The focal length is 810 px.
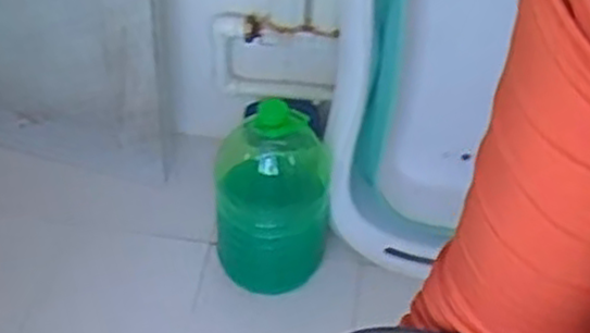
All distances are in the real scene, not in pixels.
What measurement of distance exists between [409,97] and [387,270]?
0.348m

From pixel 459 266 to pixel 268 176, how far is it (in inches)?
40.24

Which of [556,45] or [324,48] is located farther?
[324,48]

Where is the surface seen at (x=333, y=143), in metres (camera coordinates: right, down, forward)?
(0.064, -0.040, 1.389)

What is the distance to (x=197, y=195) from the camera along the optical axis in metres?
1.680

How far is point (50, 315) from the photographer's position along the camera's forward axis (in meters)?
1.417

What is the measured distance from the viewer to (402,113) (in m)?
1.402

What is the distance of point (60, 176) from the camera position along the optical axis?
1592mm

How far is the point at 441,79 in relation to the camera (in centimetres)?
139.2

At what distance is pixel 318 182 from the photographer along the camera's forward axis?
4.449 ft

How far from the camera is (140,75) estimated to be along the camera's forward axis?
1.481 m

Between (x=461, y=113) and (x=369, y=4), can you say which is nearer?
(x=369, y=4)

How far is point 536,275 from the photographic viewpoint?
0.279m

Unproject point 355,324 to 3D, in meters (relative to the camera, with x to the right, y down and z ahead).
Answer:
(0.115, 0.300, 1.568)

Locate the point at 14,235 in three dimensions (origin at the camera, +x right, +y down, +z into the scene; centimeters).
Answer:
(-56.4, 13.9, 162.0)

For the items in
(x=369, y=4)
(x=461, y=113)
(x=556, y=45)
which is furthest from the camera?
(x=461, y=113)

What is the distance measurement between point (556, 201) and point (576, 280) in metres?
0.032

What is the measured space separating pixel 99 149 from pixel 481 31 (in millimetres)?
749

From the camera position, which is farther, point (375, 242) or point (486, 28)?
point (375, 242)

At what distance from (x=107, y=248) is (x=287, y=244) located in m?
0.438

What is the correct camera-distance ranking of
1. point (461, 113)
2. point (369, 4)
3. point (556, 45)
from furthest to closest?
point (461, 113) → point (369, 4) → point (556, 45)

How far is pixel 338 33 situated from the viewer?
1.442m

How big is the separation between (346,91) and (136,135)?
17.20 inches
